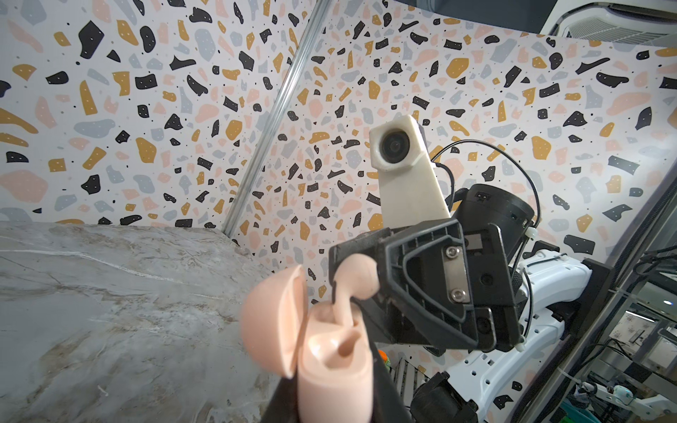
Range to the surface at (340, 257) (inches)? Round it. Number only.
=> 4
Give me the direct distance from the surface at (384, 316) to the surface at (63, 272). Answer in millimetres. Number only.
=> 539
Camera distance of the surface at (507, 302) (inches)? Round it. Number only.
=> 5
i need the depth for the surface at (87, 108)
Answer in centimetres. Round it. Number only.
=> 47
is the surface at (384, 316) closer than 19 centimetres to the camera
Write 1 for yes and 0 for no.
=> 1
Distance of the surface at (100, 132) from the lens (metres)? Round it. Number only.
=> 0.50
